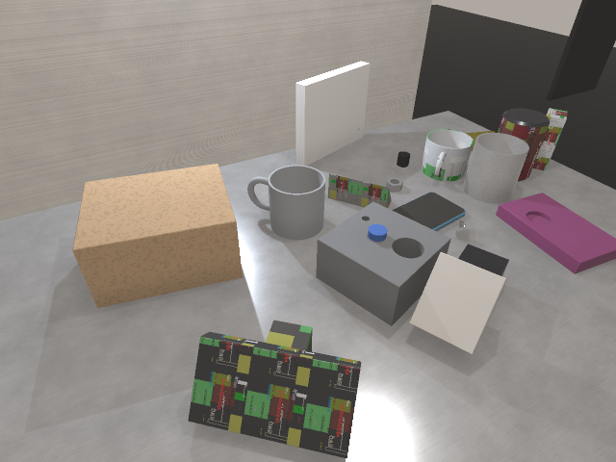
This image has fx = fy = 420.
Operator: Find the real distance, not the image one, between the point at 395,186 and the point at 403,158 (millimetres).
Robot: about 93 millimeters
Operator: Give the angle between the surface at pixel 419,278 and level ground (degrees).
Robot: about 90°
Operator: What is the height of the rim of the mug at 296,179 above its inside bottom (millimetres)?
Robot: about 77 millimeters
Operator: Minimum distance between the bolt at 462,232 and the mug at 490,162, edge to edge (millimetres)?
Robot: about 88 millimeters
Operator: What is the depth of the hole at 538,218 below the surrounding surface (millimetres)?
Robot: about 6 millimeters
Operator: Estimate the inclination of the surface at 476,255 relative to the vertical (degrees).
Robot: about 90°
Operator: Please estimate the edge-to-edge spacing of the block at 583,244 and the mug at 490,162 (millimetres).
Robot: about 22 millimeters
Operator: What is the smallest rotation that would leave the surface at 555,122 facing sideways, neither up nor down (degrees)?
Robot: about 1°
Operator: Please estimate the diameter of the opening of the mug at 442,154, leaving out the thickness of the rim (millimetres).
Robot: about 75 millimeters
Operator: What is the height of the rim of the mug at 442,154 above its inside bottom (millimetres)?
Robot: about 59 millimeters
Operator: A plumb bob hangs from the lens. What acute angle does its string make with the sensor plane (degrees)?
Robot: about 38°
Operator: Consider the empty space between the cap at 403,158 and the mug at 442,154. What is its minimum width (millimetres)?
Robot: about 24 millimeters
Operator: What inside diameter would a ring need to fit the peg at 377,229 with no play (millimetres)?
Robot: about 23 millimeters
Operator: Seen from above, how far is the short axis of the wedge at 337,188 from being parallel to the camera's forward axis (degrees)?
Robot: about 24°
